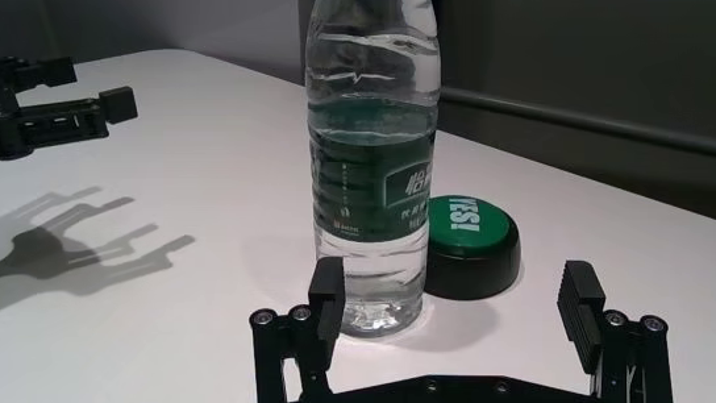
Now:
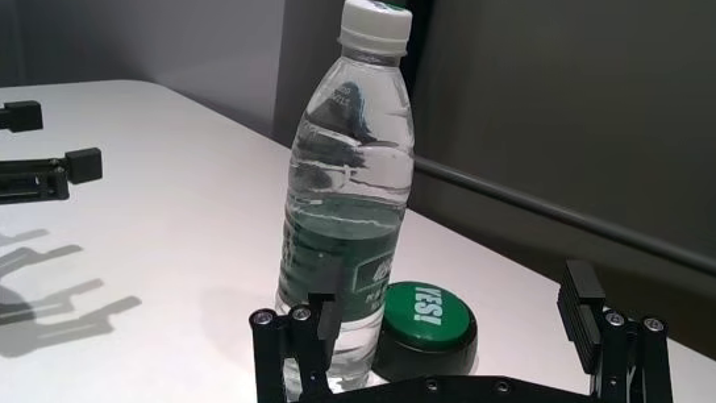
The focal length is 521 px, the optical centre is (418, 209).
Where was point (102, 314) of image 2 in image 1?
[160, 252]
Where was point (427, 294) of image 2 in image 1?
[461, 204]
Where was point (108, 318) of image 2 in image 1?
[166, 255]
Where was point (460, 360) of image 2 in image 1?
[504, 266]
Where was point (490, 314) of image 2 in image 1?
[531, 226]
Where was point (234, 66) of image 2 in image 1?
[255, 20]
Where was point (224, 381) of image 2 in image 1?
[278, 302]
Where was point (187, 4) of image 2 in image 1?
out of view
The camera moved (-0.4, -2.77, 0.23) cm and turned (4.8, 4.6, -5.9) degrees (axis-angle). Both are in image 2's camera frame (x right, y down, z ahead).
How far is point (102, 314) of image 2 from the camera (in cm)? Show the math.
Match in image 1: (160, 252)
Lens distortion: small
With the camera's turn undone = (160, 252) rotated by (-4.8, -4.6, 5.9) degrees = (98, 269)
Shift in y = 269 - 314 = -45 px
Pixels from centre = 269 - 209 = 60 px
Depth = (focal length * move down - pixels from centre * move ahead) / shift = (521 * (-2.77) - 60 * 0.23) / (-45) = (-1443.17 - 13.8) / (-45) = -1456.97 / (-45) = 32.4 cm
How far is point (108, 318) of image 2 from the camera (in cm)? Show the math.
Match in image 1: (166, 255)
Lens distortion: small
With the camera's turn undone = (166, 255) rotated by (-4.8, -4.6, 5.9) degrees = (104, 272)
Shift in y = 272 - 318 = -46 px
Pixels from centre = 272 - 209 = 63 px
Depth = (focal length * move down - pixels from centre * move ahead) / shift = (521 * (-2.77) - 63 * 0.23) / (-46) = (-1443.17 - 14.49) / (-46) = -1457.66 / (-46) = 31.7 cm
